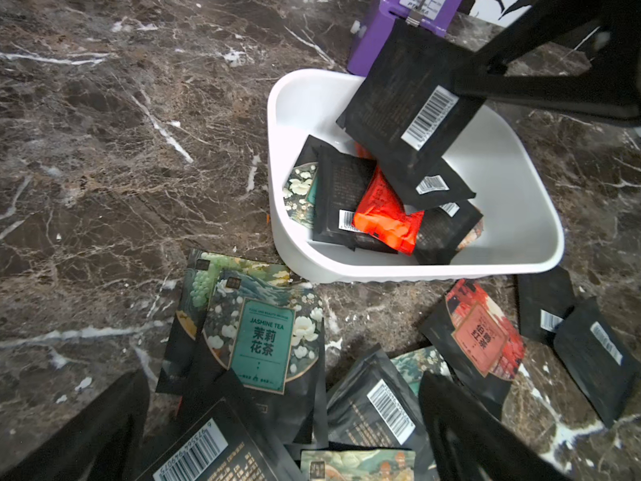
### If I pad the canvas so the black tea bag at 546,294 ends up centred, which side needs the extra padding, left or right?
right

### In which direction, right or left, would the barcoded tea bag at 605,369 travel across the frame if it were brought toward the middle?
left

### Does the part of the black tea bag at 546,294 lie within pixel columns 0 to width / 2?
no

